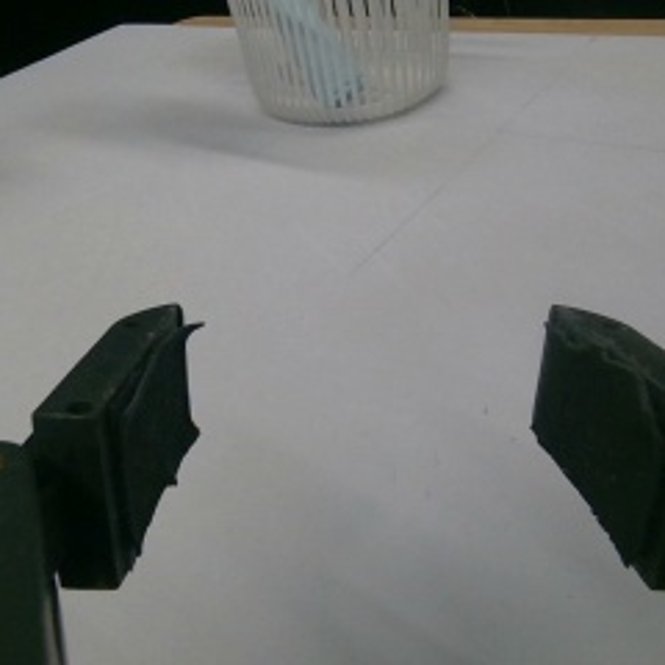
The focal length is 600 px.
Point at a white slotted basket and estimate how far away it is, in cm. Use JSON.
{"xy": [342, 56], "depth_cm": 32.0}
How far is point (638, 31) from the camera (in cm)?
41.5
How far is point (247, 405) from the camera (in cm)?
19.5
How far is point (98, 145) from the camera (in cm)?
39.3
